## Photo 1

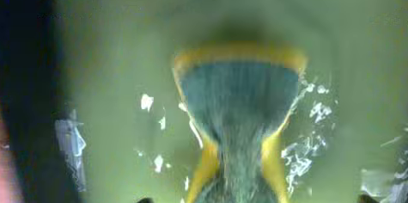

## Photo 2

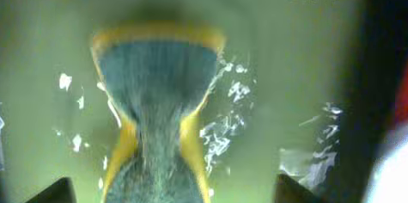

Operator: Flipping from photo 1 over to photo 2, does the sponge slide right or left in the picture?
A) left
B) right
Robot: A
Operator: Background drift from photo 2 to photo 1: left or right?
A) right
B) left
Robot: A
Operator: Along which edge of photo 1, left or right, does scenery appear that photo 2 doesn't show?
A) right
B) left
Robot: B
